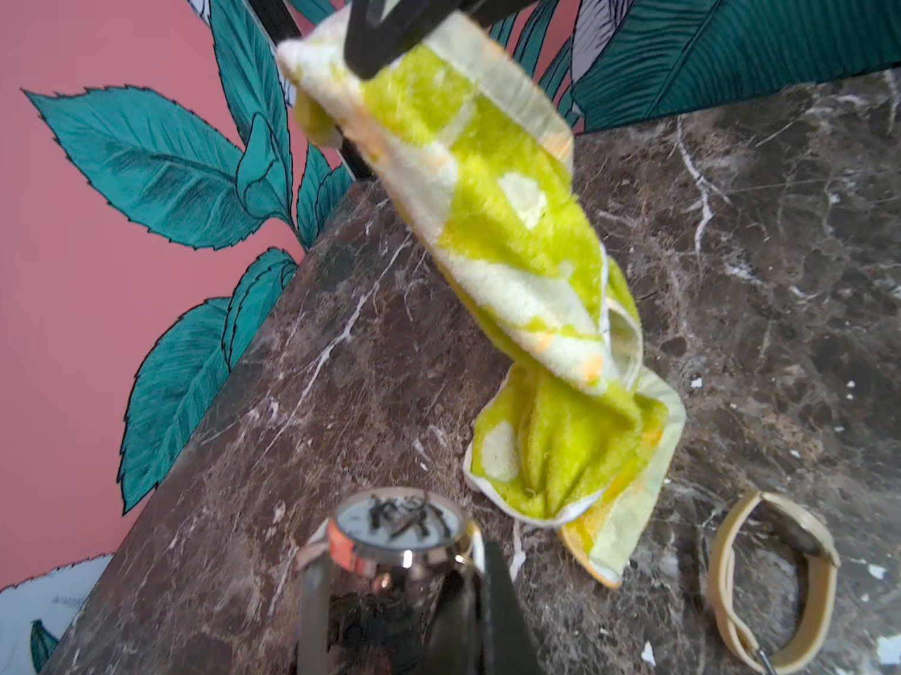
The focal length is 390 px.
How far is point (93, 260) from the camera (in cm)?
38.5
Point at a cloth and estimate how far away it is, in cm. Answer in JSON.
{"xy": [462, 137], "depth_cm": 13.8}
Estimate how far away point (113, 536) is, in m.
0.396
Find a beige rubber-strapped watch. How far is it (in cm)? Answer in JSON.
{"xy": [797, 526], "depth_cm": 18.1}
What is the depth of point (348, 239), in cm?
54.1
